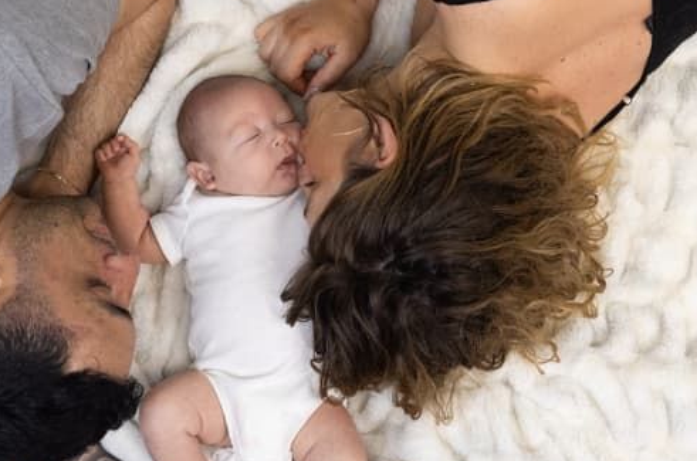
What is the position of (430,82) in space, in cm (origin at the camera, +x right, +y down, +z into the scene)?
(10, -17, 146)

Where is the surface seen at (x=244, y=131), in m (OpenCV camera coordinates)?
(-0.13, -0.13, 1.60)

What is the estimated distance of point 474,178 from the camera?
1.41m

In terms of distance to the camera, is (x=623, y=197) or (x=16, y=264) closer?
(x=16, y=264)

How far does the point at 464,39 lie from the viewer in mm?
1417

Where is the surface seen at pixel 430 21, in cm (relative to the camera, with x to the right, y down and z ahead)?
(11, -27, 164)

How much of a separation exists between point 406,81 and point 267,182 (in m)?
0.24

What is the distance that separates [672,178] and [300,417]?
1.93 feet

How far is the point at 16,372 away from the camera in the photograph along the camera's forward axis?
1376 mm

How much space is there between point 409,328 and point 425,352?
4cm

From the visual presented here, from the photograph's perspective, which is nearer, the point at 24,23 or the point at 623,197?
the point at 24,23

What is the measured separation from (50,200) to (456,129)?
506 millimetres

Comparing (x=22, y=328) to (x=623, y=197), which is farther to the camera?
(x=623, y=197)

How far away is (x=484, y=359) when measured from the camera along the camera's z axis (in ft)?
4.91

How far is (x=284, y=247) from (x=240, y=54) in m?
0.28

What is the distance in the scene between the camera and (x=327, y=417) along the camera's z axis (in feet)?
5.39

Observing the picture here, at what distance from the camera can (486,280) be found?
4.65 ft

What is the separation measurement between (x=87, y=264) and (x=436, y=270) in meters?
0.42

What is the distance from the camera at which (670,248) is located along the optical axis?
5.50 ft

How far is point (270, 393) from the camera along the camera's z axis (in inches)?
63.4

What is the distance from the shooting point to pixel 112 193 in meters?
1.65
